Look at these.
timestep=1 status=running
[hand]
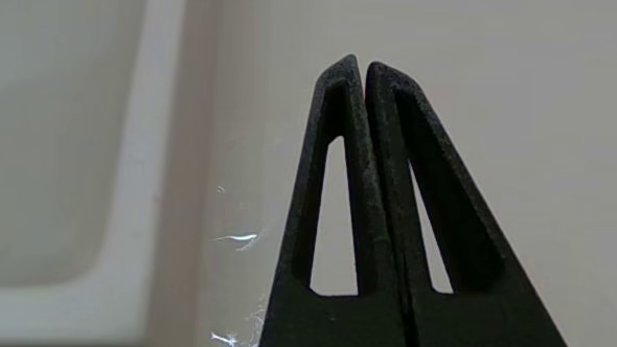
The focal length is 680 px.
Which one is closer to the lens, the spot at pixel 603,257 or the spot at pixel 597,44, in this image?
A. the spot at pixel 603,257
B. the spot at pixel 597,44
A. the spot at pixel 603,257
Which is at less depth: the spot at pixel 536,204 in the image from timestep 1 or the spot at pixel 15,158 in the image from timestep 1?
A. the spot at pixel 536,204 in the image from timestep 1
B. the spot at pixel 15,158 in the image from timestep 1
A. the spot at pixel 536,204 in the image from timestep 1
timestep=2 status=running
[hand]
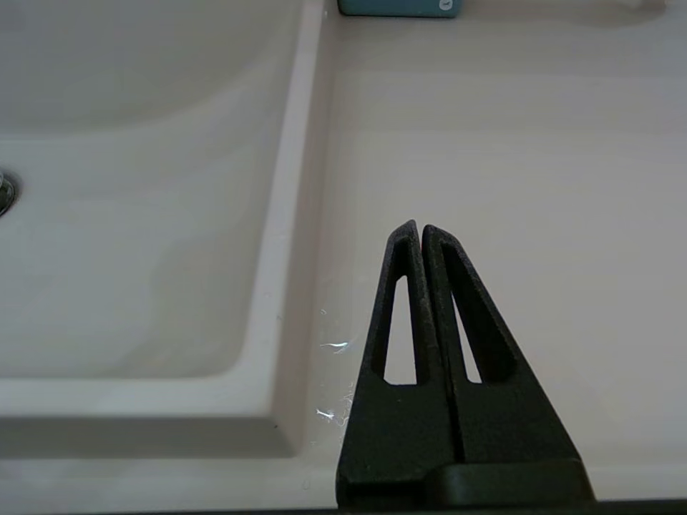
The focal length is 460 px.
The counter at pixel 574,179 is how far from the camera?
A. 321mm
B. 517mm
A. 321mm
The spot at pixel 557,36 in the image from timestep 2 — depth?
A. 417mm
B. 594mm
A. 417mm
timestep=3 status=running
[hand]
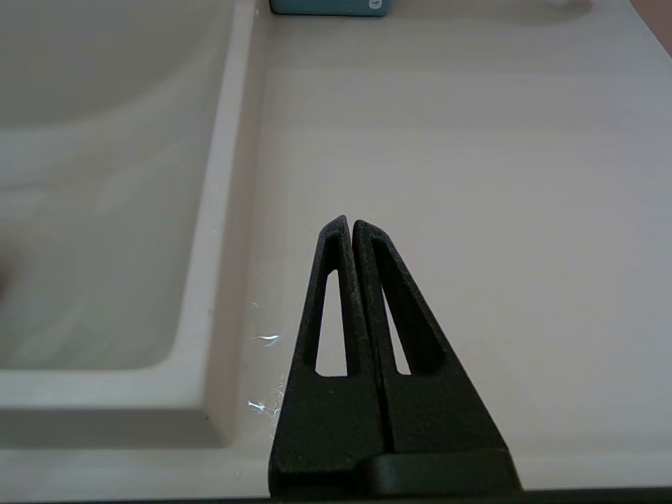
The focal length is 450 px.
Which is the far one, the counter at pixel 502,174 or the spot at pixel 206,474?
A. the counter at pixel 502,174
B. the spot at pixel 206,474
A. the counter at pixel 502,174
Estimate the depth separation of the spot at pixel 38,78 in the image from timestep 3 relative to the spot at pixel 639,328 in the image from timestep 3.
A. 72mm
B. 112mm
B. 112mm
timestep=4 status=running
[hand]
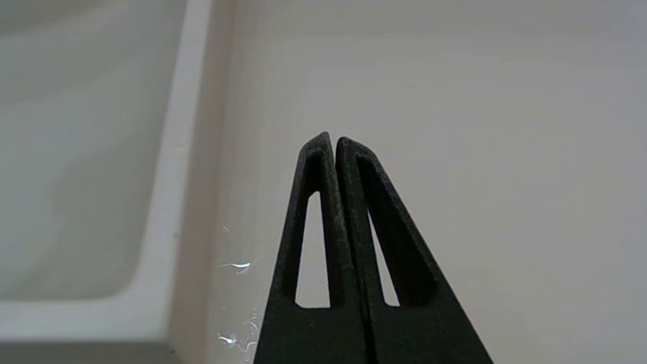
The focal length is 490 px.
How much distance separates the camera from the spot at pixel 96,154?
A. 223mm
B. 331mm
B. 331mm
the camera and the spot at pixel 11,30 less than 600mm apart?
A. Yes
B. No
A. Yes
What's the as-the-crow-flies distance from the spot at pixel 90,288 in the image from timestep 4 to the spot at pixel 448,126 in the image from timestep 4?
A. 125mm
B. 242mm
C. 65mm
B. 242mm
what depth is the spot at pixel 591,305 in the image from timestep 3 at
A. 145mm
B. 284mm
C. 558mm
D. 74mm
B. 284mm
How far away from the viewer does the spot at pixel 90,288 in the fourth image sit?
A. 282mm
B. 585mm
A. 282mm
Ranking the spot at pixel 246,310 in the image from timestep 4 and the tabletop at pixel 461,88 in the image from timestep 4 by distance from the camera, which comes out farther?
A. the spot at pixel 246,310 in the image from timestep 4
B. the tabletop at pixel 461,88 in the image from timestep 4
B. the tabletop at pixel 461,88 in the image from timestep 4
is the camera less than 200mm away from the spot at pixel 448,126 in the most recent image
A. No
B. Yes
A. No
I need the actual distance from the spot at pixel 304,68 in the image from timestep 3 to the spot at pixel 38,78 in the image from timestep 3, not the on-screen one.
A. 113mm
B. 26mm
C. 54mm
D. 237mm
D. 237mm
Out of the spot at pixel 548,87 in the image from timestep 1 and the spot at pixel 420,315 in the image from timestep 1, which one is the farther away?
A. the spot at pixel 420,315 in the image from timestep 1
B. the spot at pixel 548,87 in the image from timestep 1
B. the spot at pixel 548,87 in the image from timestep 1
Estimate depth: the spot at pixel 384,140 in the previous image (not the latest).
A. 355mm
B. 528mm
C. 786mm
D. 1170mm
A. 355mm
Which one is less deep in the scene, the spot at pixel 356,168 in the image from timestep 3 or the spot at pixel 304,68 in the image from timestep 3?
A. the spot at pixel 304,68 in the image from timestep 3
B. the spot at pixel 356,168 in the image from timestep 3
B. the spot at pixel 356,168 in the image from timestep 3
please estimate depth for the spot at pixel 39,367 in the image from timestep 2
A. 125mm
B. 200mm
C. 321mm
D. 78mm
C. 321mm
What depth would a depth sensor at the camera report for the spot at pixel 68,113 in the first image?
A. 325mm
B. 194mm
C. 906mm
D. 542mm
A. 325mm
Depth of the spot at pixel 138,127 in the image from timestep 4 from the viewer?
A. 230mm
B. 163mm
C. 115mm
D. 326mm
D. 326mm
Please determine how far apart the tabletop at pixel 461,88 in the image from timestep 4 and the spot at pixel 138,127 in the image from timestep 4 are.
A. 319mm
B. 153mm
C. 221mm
C. 221mm
